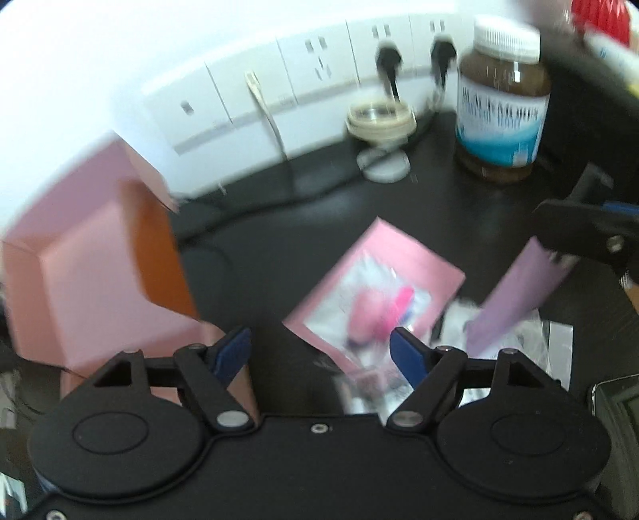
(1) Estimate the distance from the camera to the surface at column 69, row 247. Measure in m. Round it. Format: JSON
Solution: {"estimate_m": 0.19}
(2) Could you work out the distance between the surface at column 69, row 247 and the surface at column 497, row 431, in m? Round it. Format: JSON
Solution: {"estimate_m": 0.29}
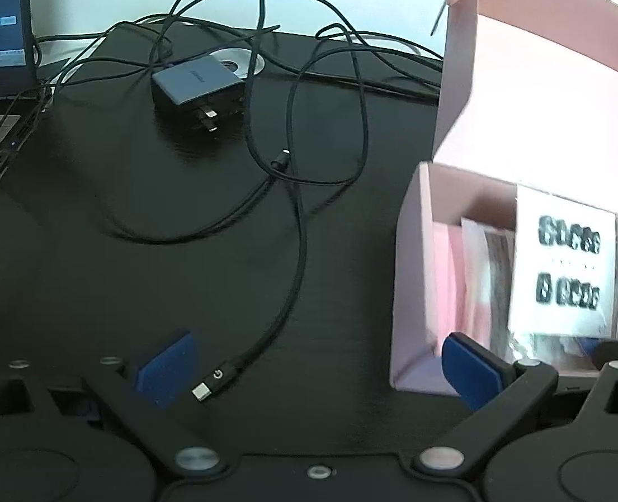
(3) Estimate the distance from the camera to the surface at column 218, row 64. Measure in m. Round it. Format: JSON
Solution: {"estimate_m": 0.31}
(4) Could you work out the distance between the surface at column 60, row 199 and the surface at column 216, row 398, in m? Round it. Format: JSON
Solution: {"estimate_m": 0.18}
